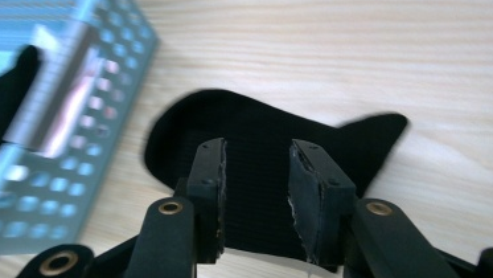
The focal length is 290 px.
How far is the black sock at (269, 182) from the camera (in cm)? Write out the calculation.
True size ≈ 9.4 cm
Edge pixels: (260, 252), (279, 110)
Apparent size = sqrt((279 - 260)^2 + (252 - 110)^2) = 143 px
Depth = focal length * true size / apparent size = 290 * 9.4 / 143 = 19.1 cm
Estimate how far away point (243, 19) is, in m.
0.24
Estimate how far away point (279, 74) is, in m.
0.21
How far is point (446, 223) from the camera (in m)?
0.15
